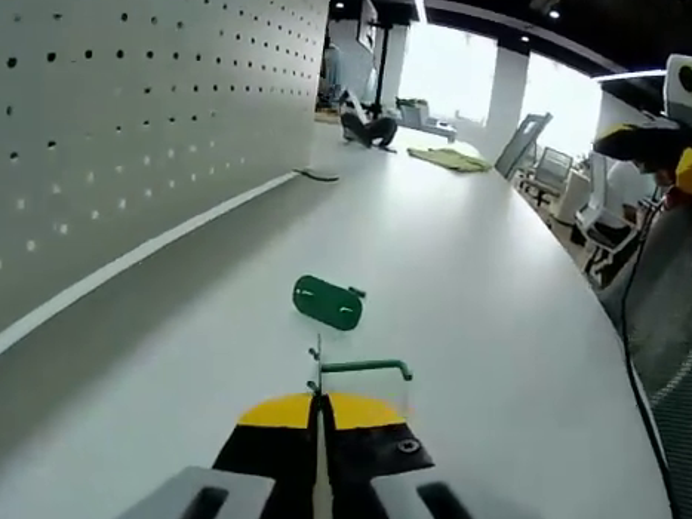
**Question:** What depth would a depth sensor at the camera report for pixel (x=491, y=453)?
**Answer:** Around 119 millimetres.

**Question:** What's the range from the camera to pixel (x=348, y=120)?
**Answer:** Around 767 millimetres.

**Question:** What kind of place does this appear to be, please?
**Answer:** It appears to be an indoor office or workshop space with large, bright windows.

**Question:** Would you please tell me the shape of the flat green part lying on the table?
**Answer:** It is an elongated oval with rounded ends.

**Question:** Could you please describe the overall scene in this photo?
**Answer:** A gripper with black and yellow fingertips holds a green metal hook above a long white table, with another green piece lying just beyond it. A white board full of holes stands along the left side, and a yellow-green cloth lies farther down the table. In the background there are bright windows, office chairs and a seated person.

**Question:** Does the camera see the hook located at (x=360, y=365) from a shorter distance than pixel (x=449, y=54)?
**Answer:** Yes.

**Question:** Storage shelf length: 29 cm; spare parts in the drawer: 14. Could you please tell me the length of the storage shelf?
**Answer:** The storage shelf is 29 cm long.

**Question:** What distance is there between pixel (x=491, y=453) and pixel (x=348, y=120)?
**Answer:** Around 795 millimetres.

